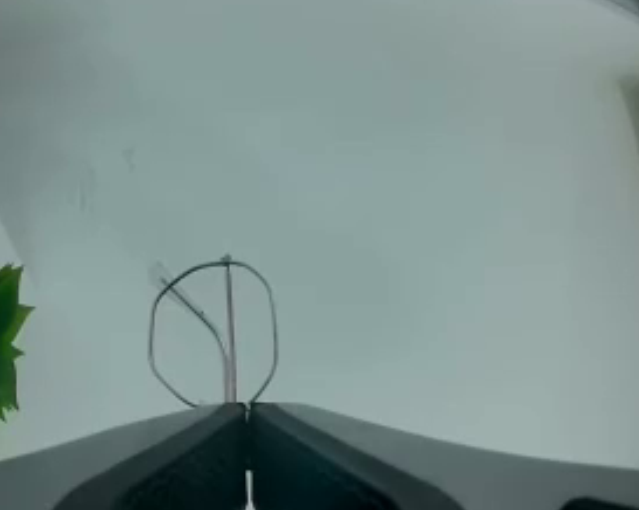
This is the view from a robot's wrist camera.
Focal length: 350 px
[request] What's the depth of the point at (541, 347) in this frame?
[reply] 86.3 centimetres
[request] What's the depth of the point at (29, 181) in this frame?
[reply] 50.6 centimetres
[request] What's the depth of the point at (473, 99) in this frame?
[reply] 70.7 centimetres
[request] What's the depth of the point at (83, 221) in this frame?
[reply] 55.2 centimetres
[request] What's the depth of the point at (172, 354) in this frame?
[reply] 62.0 centimetres
[request] What's the depth of the point at (249, 267) in this frame?
[reply] 64.8 centimetres
[request] How far off is the point at (534, 162) from whoever took this picture?
[reply] 79.3 centimetres
